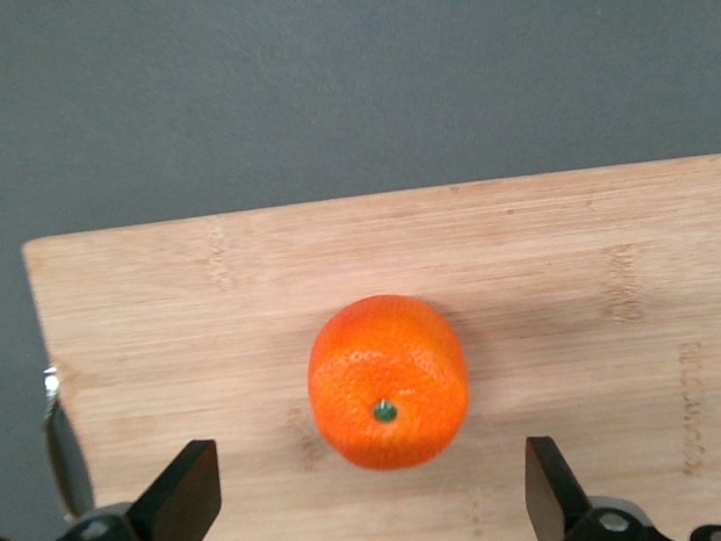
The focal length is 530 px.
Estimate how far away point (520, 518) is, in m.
0.26
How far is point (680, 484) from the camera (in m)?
0.26
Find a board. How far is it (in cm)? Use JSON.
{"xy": [588, 287], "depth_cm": 24.0}
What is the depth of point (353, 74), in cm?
24.0
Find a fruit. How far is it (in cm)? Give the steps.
Location: (386, 375)
Edges: (388, 295), (388, 468)
Size in pixels = 468 - 295 = 173 px
Physical size ≈ 6.8 cm
Depth = focal length * physical size / size in pixels = 530 * 6.8 / 173 = 20.8 cm
